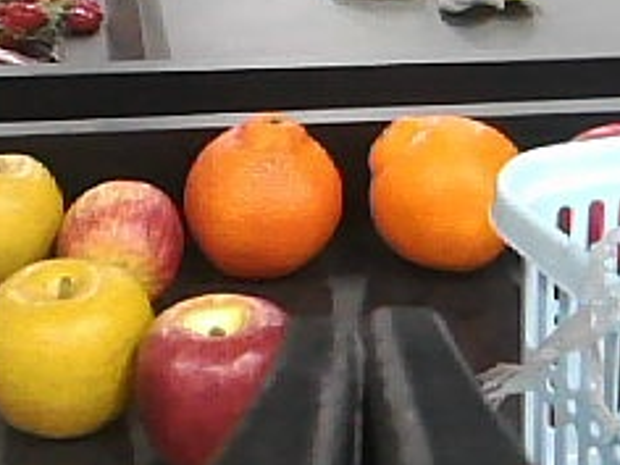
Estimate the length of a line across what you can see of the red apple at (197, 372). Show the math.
Actual size ≈ 7.8 cm
Edge pixels: (158, 451), (236, 294)
Size in pixels = √((236 - 158)² + (451 - 294)²) = 175 px
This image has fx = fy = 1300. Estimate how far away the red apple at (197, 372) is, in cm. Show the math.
Depth = focal length × actual size / size in pixels = 1300 × 7.8 / 175 = 57.9 cm
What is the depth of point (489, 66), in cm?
95.0
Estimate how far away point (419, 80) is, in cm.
93.9
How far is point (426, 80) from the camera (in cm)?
94.0
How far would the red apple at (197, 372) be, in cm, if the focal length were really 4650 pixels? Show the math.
Depth = focal length × actual size / size in pixels = 4650 × 7.8 / 175 = 207.3 cm
